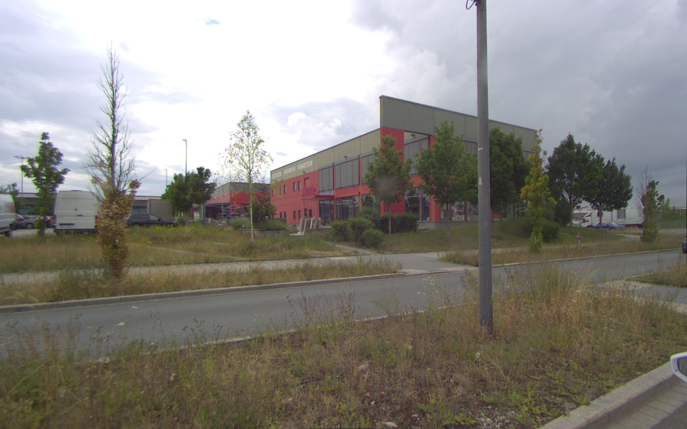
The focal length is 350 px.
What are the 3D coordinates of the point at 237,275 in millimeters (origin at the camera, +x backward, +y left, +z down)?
(-10753, 3323, 1705)

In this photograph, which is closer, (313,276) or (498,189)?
(313,276)

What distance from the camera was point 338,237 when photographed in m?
22.7

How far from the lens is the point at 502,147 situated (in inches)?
1020

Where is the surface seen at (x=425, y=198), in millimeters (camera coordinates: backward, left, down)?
(-37136, -8353, -1881)

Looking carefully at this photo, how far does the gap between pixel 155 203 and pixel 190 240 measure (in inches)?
916

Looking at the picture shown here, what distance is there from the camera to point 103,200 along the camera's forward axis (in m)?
8.36

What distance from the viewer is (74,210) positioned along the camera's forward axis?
18.6 metres

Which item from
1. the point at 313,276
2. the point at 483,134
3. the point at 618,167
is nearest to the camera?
the point at 483,134

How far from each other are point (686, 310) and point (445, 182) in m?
18.2

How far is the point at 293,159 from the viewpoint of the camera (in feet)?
204

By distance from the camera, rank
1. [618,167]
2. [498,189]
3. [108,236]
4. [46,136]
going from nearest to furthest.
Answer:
[108,236] < [46,136] < [498,189] < [618,167]

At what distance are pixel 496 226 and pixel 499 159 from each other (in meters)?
8.95

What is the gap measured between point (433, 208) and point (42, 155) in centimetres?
2858

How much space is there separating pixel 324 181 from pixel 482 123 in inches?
1918

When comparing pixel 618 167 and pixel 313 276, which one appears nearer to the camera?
pixel 313 276

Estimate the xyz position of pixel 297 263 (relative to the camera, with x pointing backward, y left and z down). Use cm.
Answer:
(-1218, 169, 153)

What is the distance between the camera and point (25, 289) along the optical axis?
742cm

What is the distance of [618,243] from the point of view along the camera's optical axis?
2172cm

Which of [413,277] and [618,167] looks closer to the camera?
[413,277]

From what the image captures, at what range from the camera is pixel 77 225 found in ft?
61.2

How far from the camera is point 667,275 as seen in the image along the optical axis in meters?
8.81

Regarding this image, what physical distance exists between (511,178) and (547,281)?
2210 cm
